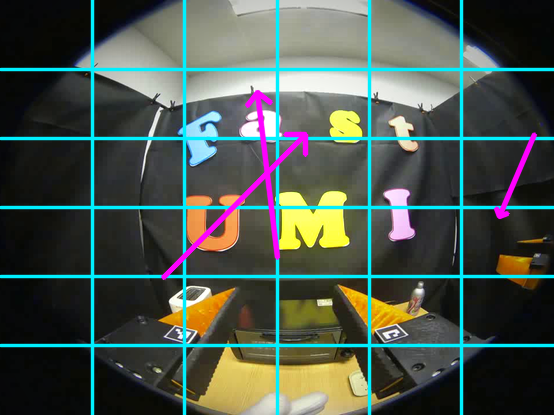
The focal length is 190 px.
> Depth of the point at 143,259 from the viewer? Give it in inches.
28.3
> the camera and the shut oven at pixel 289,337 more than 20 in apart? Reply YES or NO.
NO.
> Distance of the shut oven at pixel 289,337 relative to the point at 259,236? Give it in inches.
21.1
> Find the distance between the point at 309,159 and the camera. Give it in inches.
33.6
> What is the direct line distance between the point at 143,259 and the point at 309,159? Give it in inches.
40.0
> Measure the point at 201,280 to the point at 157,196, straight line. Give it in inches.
21.0
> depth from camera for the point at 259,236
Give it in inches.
32.0
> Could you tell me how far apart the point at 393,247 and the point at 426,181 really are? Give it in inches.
18.1
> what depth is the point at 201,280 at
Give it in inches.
30.5
